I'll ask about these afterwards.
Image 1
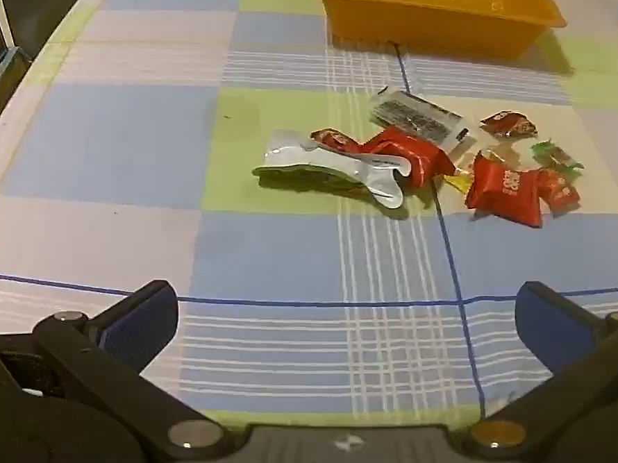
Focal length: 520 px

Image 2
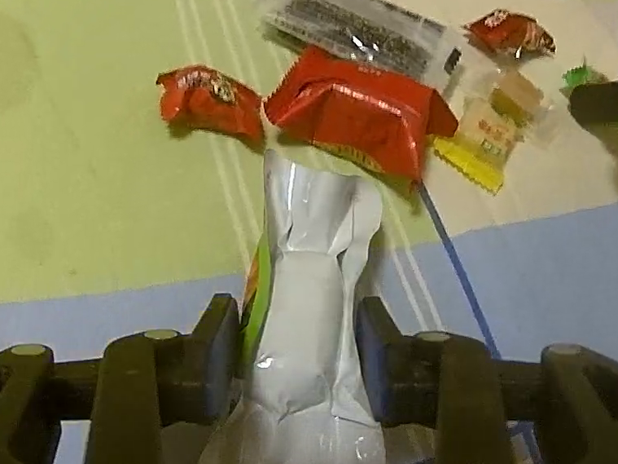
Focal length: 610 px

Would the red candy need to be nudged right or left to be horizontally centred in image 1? left
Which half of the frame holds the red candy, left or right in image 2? left
